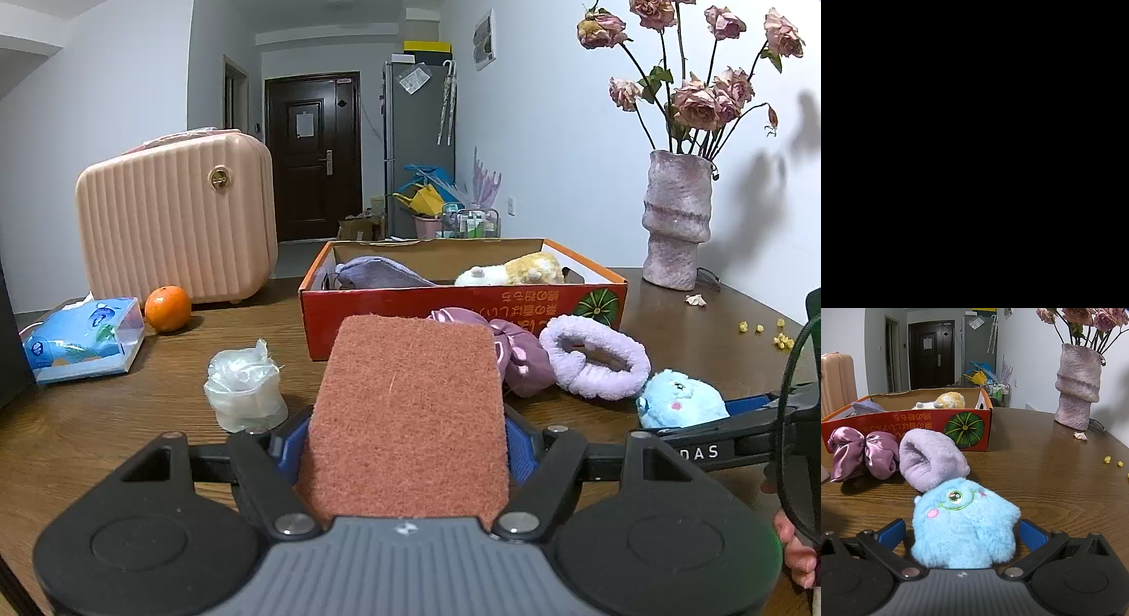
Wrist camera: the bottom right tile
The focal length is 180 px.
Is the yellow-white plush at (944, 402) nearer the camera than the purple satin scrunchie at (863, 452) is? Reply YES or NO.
NO
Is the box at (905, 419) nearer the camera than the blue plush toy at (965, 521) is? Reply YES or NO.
NO
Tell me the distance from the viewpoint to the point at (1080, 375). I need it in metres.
0.356
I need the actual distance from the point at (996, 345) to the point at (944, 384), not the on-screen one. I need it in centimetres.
225.3
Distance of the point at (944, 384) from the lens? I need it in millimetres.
4350
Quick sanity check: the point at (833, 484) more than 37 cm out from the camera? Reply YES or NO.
NO
